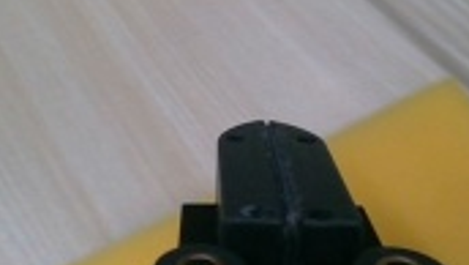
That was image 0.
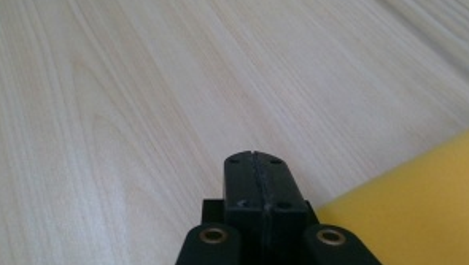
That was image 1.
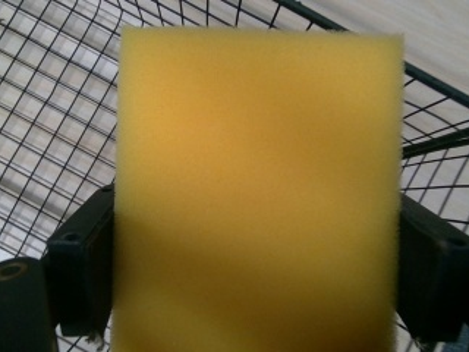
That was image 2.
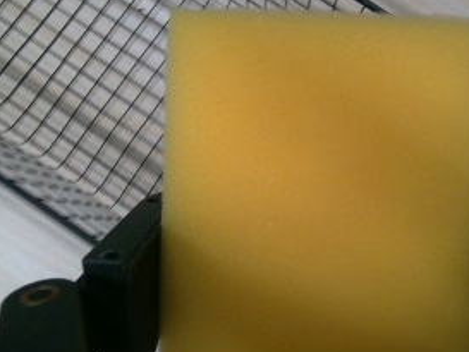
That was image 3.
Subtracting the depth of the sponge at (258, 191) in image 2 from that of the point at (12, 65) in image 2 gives 3.7 inches.
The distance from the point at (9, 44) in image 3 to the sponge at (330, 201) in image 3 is 10.0 inches.
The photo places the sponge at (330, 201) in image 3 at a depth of 2.8 inches.
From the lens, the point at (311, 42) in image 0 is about 7.6 inches away.
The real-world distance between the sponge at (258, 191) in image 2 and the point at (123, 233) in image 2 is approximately 1.3 inches.
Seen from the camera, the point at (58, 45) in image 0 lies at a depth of 8.1 inches.
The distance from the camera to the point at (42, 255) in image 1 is 5.5 inches.
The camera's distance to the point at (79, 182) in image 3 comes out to 9.3 inches.
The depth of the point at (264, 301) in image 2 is 2.9 inches.
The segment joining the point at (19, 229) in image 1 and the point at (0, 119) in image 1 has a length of 2.6 inches.
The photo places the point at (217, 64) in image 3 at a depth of 2.9 inches.
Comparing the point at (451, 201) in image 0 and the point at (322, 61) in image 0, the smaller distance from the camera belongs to the point at (451, 201) in image 0.
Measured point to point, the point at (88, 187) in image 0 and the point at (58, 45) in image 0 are 2.2 inches apart.
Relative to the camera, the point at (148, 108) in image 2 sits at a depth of 2.8 inches.
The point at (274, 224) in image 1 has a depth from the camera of 2.9 inches.
